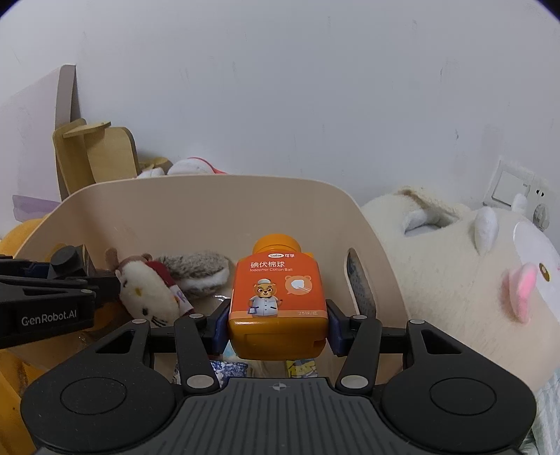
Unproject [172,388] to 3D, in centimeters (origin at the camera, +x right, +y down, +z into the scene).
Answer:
(-2.7, 3.5, 5.4)

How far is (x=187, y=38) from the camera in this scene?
0.906 ft

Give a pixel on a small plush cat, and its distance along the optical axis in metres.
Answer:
(146, 293), 0.184 metres

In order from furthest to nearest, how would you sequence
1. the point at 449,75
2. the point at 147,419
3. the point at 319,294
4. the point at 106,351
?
the point at 449,75, the point at 319,294, the point at 106,351, the point at 147,419

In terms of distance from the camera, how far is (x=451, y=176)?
0.322 metres

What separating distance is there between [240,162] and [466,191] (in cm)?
36.2

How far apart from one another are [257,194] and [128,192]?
13.8 cm

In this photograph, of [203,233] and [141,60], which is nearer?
[203,233]

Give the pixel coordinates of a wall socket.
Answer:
(514, 189)

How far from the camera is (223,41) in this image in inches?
10.87

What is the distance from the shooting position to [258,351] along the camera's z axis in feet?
0.383

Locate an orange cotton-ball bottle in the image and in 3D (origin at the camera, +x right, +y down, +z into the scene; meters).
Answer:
[278, 290], at (-0.001, 0.021, 0.124)

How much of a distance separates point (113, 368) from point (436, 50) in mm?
413

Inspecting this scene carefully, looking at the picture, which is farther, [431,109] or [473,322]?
[431,109]

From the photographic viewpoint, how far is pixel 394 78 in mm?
264

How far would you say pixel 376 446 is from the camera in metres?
0.036

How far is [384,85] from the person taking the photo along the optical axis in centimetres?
27.5

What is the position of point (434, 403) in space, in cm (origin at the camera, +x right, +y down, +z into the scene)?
(3.5, 3.6, 4.4)

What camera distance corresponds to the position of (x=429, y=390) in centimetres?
4.9

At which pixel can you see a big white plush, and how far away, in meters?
(472, 258), 0.159 meters

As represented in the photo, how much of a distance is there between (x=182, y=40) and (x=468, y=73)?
1.342 ft
